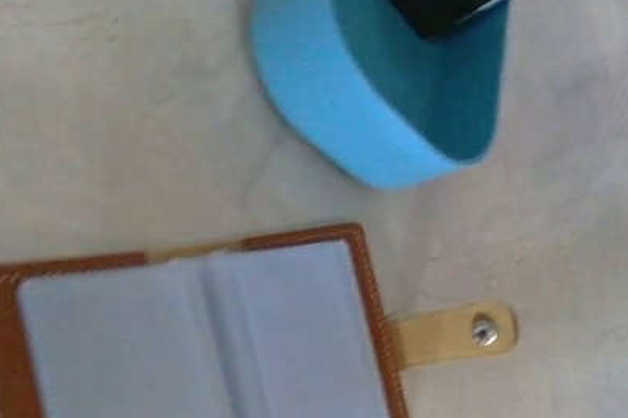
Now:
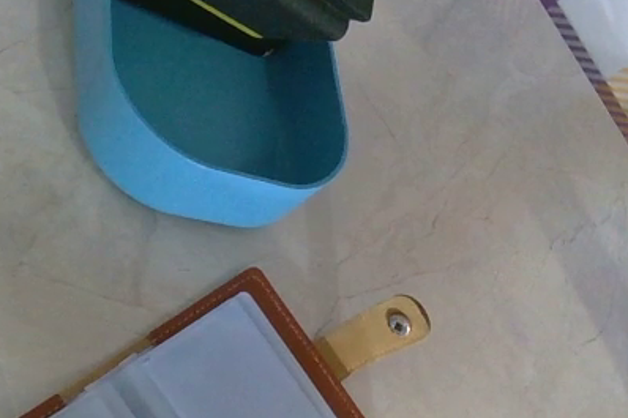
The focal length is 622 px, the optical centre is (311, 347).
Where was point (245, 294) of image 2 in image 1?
[343, 244]
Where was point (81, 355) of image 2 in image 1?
[174, 229]
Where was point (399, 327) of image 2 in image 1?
[483, 334]
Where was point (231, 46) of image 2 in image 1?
[401, 14]
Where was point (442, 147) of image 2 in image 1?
[544, 200]
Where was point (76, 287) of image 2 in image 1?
[192, 162]
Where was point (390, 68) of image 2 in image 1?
[522, 107]
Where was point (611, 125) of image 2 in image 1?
out of view
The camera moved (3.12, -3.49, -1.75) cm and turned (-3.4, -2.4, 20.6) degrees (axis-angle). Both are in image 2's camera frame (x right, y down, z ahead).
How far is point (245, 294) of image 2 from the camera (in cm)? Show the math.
Same point in image 1: (343, 244)
Lens distortion: small
With the camera's turn undone = (343, 244) rotated by (3.4, 2.4, -20.6) degrees = (324, 197)
Parallax in y = 197 - 294 = -97 px
Pixels from centre = 197 - 347 = -150 px
Depth = (focal length * move down - pixels from centre * move ahead) / parallax = (622 * (-3.49) - (-150) * (-1.75)) / (-97) = (-2170.78 - 262.5) / (-97) = -2433.28 / (-97) = 25.1 cm
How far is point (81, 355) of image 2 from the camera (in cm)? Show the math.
Same point in image 1: (174, 229)
Lens distortion: small
With the camera's turn undone = (174, 229) rotated by (3.4, 2.4, -20.6) degrees = (160, 244)
Parallax in y = 244 - 355 = -111 px
Pixels from centre = 244 - 347 = -103 px
Depth = (focal length * move down - pixels from centre * move ahead) / parallax = (622 * (-3.49) - (-103) * (-1.75)) / (-111) = (-2170.78 - 180.25) / (-111) = -2351.03 / (-111) = 21.2 cm
